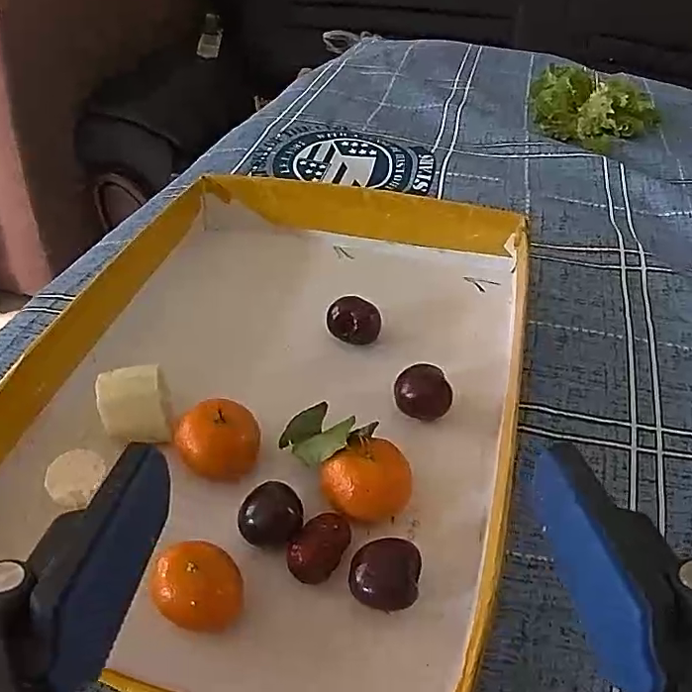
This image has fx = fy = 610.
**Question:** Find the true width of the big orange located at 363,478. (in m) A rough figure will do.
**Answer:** 0.04 metres

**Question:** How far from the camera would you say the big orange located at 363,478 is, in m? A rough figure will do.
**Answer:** 0.23 metres

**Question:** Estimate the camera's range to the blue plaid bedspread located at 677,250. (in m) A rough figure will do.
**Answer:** 0.41 metres

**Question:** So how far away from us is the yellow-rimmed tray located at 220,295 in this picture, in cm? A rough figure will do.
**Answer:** 37 centimetres

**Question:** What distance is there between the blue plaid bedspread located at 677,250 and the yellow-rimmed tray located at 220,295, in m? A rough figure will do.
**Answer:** 0.33 metres

